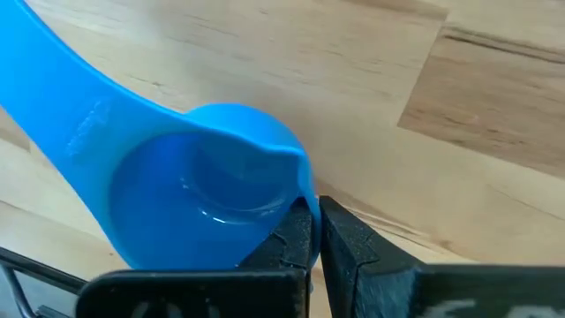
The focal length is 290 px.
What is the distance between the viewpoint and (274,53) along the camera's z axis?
0.117 metres

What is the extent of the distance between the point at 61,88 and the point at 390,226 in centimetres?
14.0

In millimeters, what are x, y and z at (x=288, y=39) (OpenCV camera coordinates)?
(0, -48, 113)

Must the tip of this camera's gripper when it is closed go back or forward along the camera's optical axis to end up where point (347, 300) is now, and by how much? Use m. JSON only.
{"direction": "back", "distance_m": 0.042}

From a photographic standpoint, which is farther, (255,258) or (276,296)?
(255,258)

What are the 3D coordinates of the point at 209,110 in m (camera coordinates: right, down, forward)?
(-0.036, -0.022, 0.128)

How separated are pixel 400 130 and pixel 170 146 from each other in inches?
3.77

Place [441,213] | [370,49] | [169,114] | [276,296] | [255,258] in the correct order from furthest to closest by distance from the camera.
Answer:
1. [441,213]
2. [370,49]
3. [169,114]
4. [255,258]
5. [276,296]

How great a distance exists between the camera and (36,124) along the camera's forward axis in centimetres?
8.8

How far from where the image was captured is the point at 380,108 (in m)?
0.117

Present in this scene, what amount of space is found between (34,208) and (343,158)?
211 mm

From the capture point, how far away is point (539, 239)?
0.410 feet

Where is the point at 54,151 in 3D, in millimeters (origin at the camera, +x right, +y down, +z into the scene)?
(-76, -3, 91)

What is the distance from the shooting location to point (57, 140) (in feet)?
0.294

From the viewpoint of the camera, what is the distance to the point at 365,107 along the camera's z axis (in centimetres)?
11.8

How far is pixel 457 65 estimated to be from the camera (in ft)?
0.342

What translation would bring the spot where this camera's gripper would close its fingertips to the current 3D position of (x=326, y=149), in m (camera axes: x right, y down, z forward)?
(0.006, -0.024, 0.020)

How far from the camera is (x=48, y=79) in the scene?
84mm

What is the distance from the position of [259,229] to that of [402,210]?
2.64 inches

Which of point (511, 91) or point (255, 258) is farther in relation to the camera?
point (511, 91)

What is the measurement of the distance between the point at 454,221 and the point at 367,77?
0.077m

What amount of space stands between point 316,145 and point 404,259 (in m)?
0.074

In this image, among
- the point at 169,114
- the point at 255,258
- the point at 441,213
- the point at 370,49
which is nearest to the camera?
the point at 255,258

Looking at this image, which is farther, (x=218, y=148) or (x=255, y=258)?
(x=218, y=148)

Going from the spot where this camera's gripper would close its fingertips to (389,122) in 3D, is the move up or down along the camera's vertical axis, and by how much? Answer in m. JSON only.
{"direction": "up", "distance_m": 0.034}

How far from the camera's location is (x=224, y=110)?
127mm

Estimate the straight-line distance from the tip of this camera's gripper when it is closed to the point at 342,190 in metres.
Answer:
0.031
